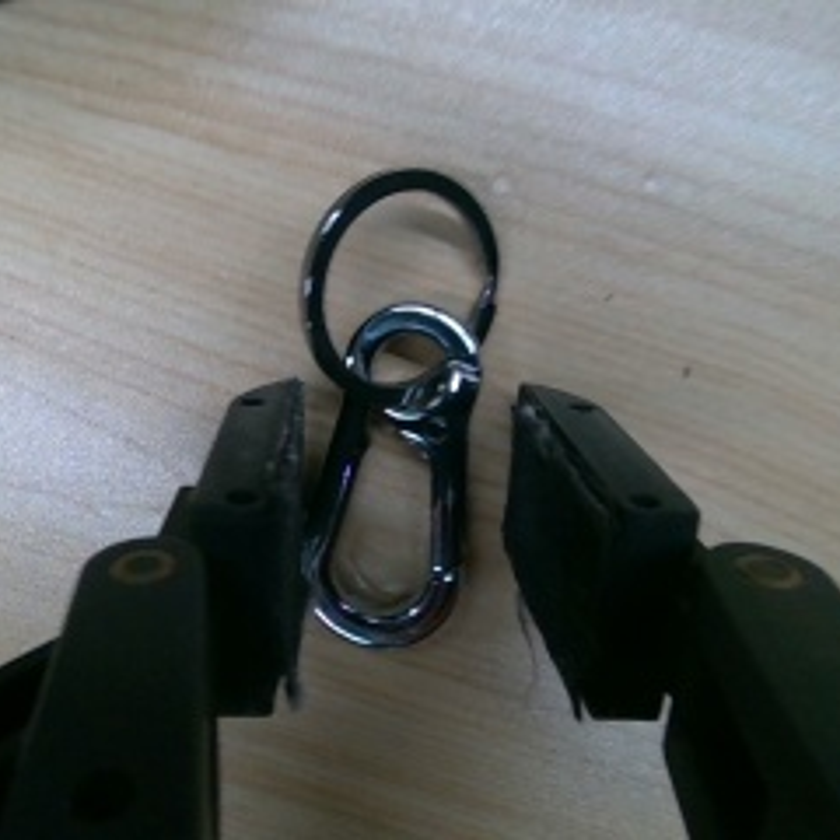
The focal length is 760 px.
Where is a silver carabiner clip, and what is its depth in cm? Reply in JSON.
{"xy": [425, 404], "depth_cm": 9.0}
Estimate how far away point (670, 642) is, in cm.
7.2
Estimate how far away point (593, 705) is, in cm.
7.7
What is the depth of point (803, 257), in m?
0.104
